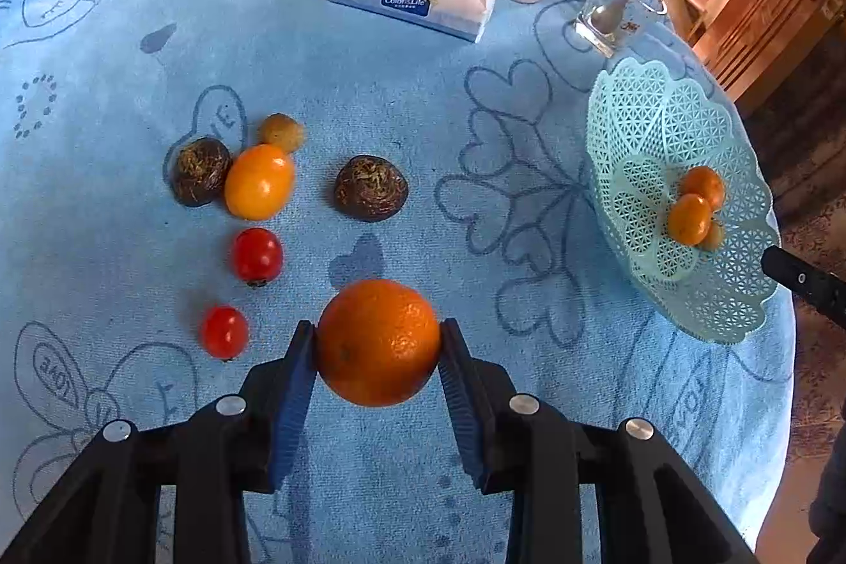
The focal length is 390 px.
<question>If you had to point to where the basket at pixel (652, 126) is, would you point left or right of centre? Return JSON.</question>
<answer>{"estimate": "right"}</answer>
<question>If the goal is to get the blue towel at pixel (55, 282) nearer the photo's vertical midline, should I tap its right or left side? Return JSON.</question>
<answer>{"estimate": "left"}</answer>
